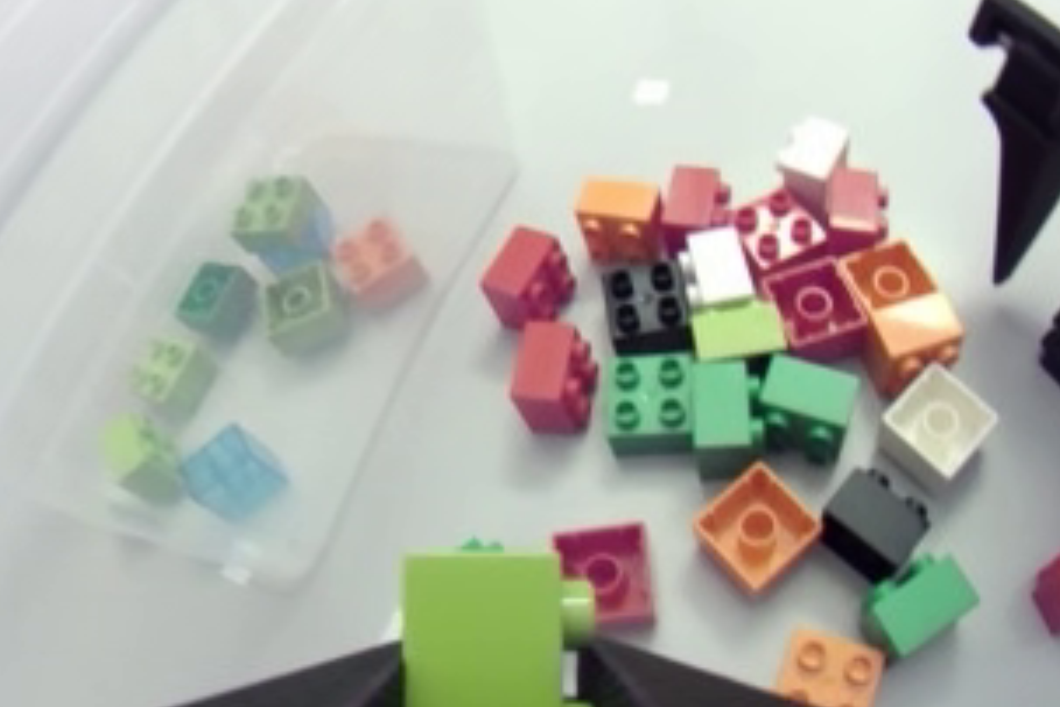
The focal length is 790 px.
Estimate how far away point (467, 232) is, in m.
0.343
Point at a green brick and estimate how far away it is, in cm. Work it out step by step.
Position in the image: (652, 379)
Edges: (647, 358), (647, 453)
Apparent size = 453 - 358 = 95 px
Real size ≈ 3.4 cm
Depth = focal length · real size / apparent size = 790 · 3.4 / 95 = 28.3 cm
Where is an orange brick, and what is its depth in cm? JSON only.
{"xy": [830, 666], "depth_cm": 22.6}
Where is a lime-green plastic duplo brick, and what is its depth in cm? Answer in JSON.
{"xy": [498, 610], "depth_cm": 9.7}
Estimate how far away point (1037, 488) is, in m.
0.241
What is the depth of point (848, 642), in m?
0.227
